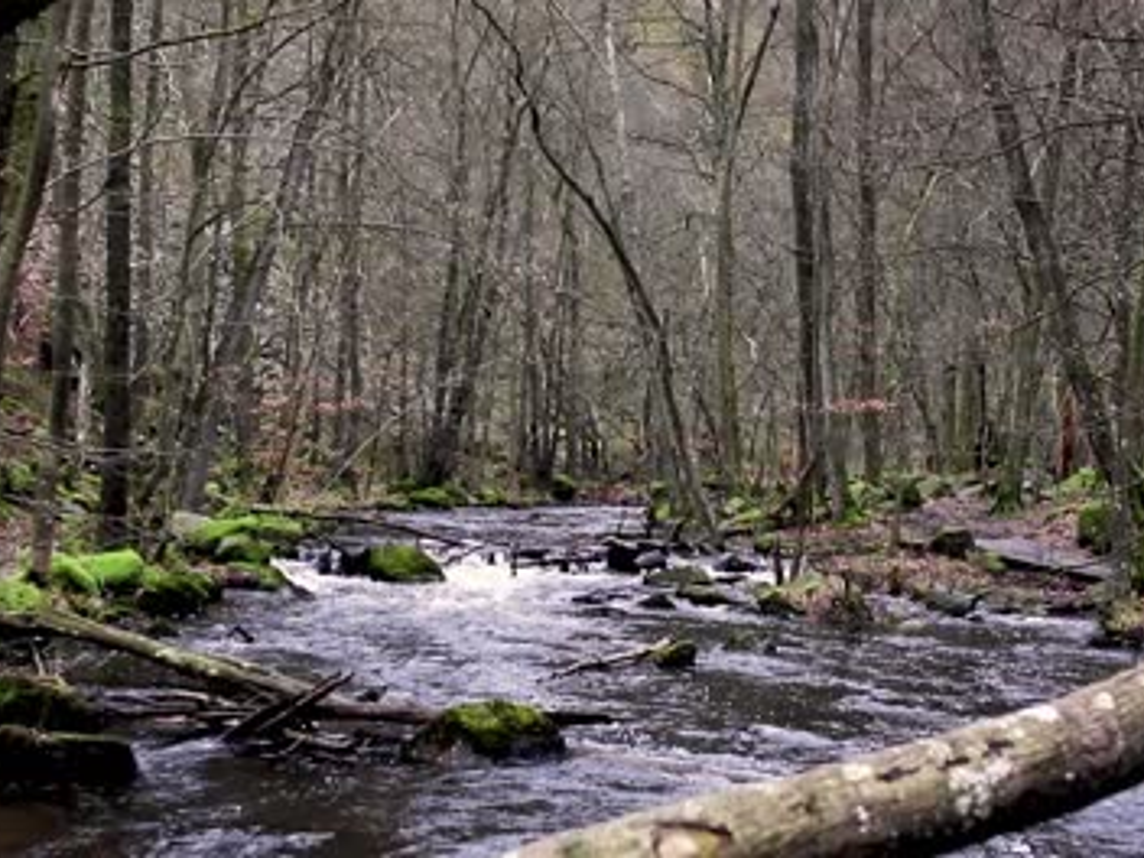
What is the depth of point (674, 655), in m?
11.648
